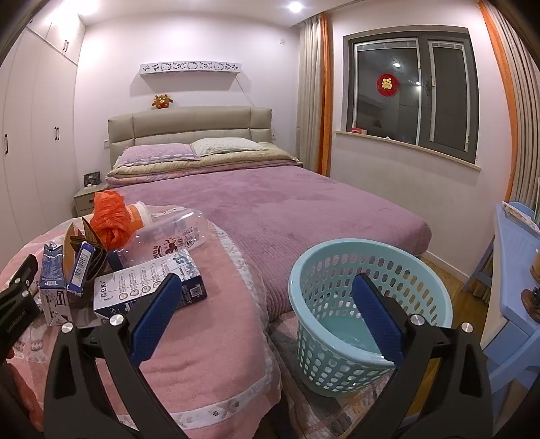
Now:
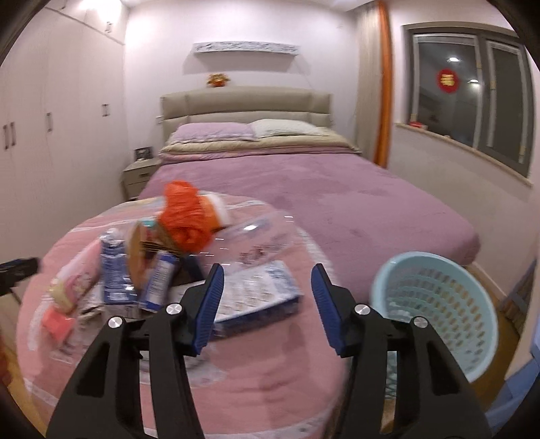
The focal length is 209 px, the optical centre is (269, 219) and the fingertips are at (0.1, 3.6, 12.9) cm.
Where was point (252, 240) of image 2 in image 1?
[166, 235]
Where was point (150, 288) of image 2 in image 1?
[74, 273]
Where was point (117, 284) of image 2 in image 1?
[53, 275]
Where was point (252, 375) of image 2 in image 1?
[161, 355]
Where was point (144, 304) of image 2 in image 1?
[68, 285]
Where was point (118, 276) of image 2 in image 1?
[55, 270]
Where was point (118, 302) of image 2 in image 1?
[52, 287]
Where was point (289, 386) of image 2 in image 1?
[195, 366]
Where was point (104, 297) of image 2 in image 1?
[42, 284]
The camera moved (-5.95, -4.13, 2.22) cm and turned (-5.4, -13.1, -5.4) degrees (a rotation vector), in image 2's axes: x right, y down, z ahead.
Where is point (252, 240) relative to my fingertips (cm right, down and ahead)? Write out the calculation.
Same point in image 1: (166, 235)
Lens distortion: too large to triangulate
Depth ≈ 32.8 cm
Right of the camera = (x − centre x) × depth / focal length = (252 − 269) × 32.8 / 209 = -2.7 cm
Down from the camera = (y − centre y) × depth / focal length = (240 − 219) × 32.8 / 209 = 3.3 cm
Offset = (right, down, depth) − fingertips = (-2.7, 3.3, 32.8) − (0.1, 3.6, 12.9) = (-2.8, -0.3, 19.9) cm
Between the fingers? no
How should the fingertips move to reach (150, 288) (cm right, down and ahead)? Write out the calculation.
Same point in image 1: (74, 273)
Lens distortion: large, but it mostly cancels out here
With the camera's turn undone = (74, 273) rotated by (5.4, 13.1, 5.4) degrees = (148, 232)
Disparity in y = 232 − 288 = -56 px
Pixels from centre = 232 − 219 = 13 px
Depth = (focal length × move down − pixels from centre × move ahead) / disparity = (209 × (-4.13) − 13 × 2.22) / (-56) = (-863.17 − 28.86) / (-56) = -892.03 / (-56) = 15.9 cm
Right of the camera ≈ -10.8 cm
Down from the camera ≈ 6.3 cm
Offset = (right, down, depth) − fingertips = (-10.8, 6.3, 15.9) − (0.1, 3.6, 12.9) = (-10.9, 2.7, 3.0) cm
Between the fingers? no
